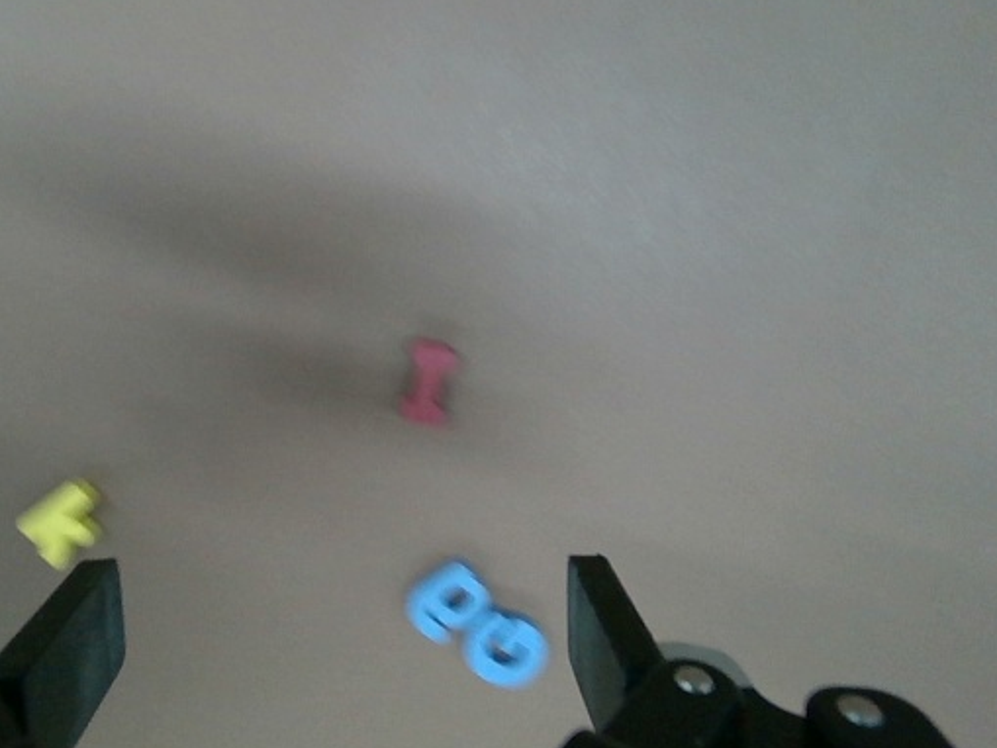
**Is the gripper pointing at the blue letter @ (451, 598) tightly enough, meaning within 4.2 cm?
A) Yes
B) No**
B

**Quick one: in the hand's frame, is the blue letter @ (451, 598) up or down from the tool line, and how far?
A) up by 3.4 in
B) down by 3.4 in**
B

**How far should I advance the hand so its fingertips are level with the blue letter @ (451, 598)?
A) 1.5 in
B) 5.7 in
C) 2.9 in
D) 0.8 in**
B

